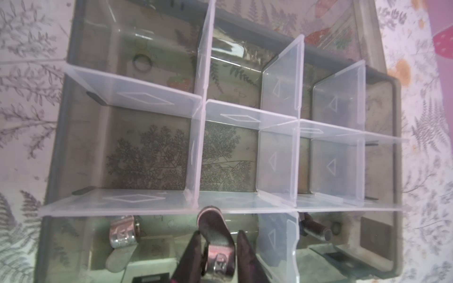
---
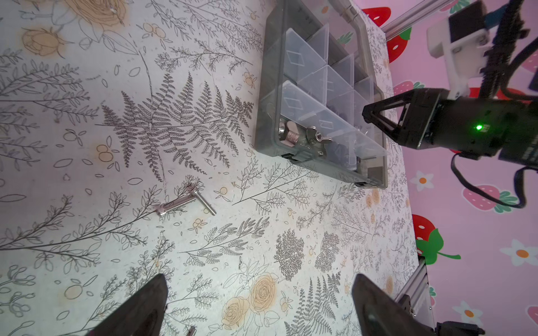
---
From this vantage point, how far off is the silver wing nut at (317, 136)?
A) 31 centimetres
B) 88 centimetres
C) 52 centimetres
A) 31 centimetres

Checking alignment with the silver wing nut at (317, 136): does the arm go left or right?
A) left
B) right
B) right

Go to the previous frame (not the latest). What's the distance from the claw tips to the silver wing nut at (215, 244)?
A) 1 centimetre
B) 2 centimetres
A) 1 centimetre

